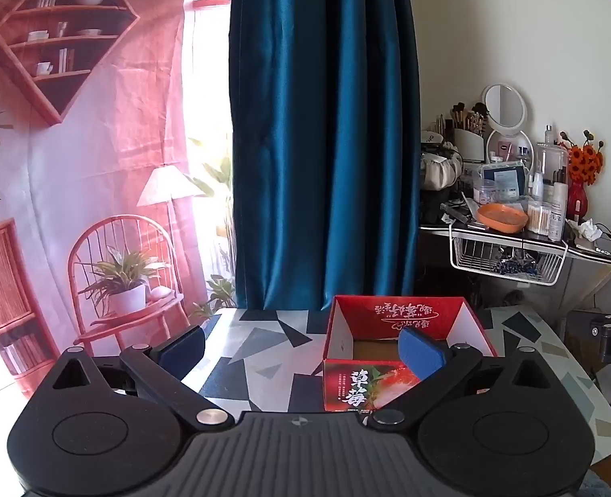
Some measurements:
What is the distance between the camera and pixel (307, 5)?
466 millimetres

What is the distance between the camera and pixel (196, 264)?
1102 millimetres

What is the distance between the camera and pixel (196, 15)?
832 millimetres

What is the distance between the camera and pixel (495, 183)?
805 millimetres

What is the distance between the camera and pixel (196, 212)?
1066 millimetres

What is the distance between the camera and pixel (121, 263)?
845 millimetres

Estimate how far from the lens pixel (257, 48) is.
524 millimetres

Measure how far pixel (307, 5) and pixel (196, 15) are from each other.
676 millimetres

